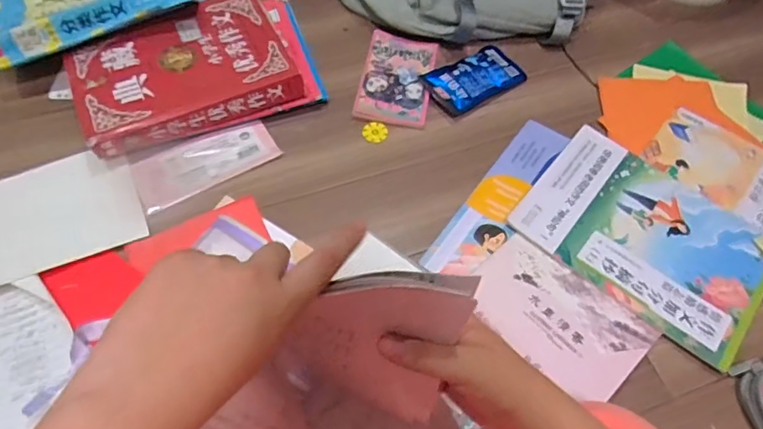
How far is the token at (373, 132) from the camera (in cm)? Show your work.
Edges: (361, 132), (388, 132)
Physical size ≈ 3.5 cm
Size in the image = 388 - 361 = 27 px
Focal length ≈ 530 px
Depth = focal length · physical size / size in the image = 530 · 3.5 / 27 = 68.7 cm
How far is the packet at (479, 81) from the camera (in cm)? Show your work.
Edges: (433, 99), (512, 60)
Physical size ≈ 11.9 cm
Size in the image = √((512 - 433)² + (99 - 60)²) = 88 px
Depth = focal length · physical size / size in the image = 530 · 11.9 / 88 = 71.7 cm
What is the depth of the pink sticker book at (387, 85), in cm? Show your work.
Edges: (405, 38), (387, 124)
Physical size ≈ 11.7 cm
Size in the image = √((405 - 387)² + (124 - 38)²) = 88 px
Depth = focal length · physical size / size in the image = 530 · 11.7 / 88 = 70.5 cm
